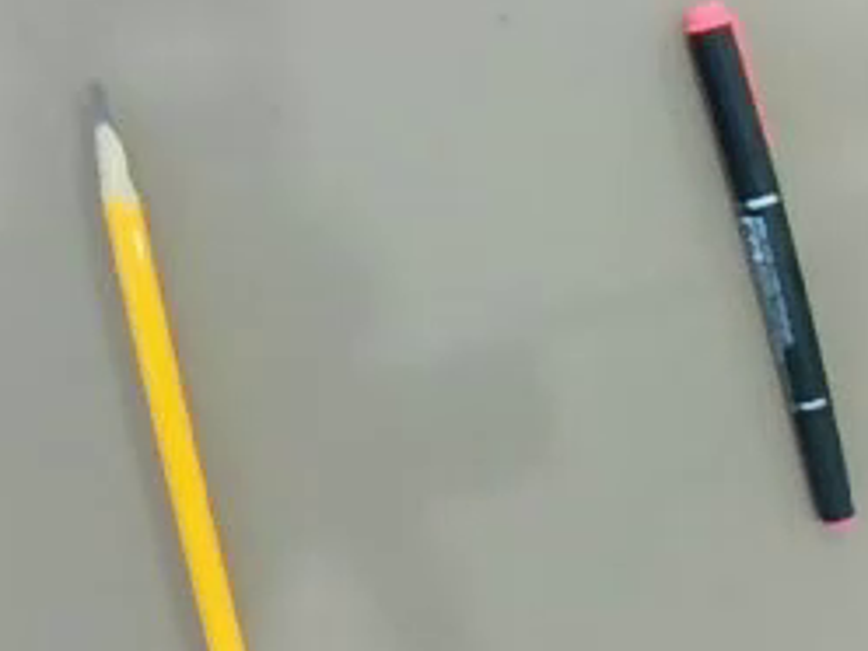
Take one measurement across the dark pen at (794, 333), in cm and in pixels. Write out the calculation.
Physical span ≈ 13.6 cm
Edges: (704, 3), (847, 526)
Apparent span = √((847 - 704)² + (526 - 3)²) = 542 px
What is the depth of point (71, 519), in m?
0.28
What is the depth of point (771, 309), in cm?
30.3
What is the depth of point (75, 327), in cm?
27.4
